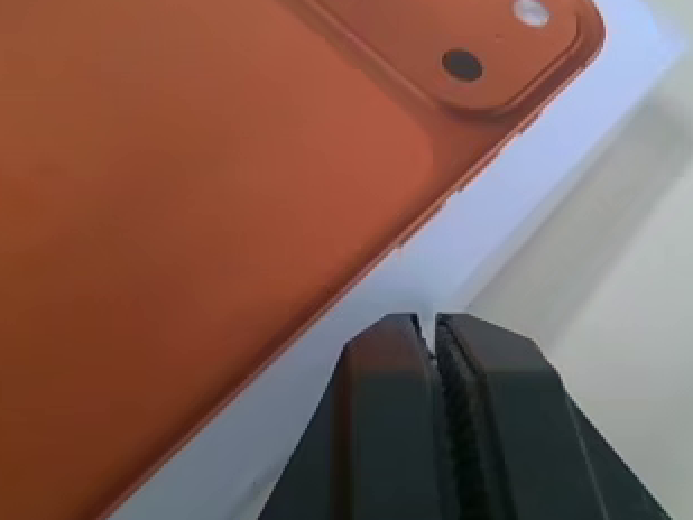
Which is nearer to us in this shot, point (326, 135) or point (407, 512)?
Point (407, 512).

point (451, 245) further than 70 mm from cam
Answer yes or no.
Yes.

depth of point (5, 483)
About 85 mm.

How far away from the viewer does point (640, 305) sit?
About 152 mm.

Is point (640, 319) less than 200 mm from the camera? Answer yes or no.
Yes.

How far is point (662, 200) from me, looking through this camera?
About 165 mm.

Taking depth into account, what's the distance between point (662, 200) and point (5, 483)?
About 126 mm.

